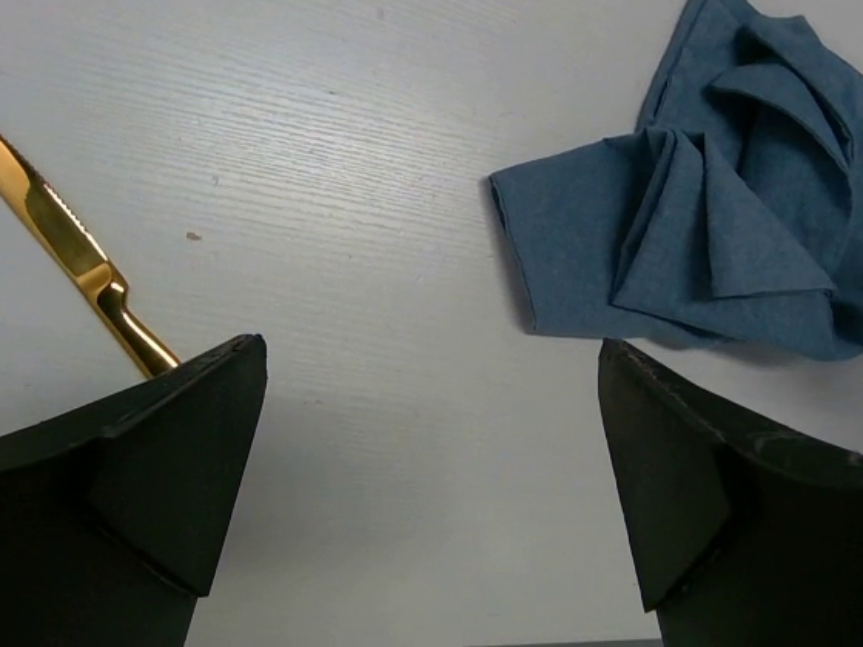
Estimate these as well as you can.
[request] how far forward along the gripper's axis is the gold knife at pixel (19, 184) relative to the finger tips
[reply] 12.1 cm
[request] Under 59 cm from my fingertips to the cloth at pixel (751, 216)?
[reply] yep
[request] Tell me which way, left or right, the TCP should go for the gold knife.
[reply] left
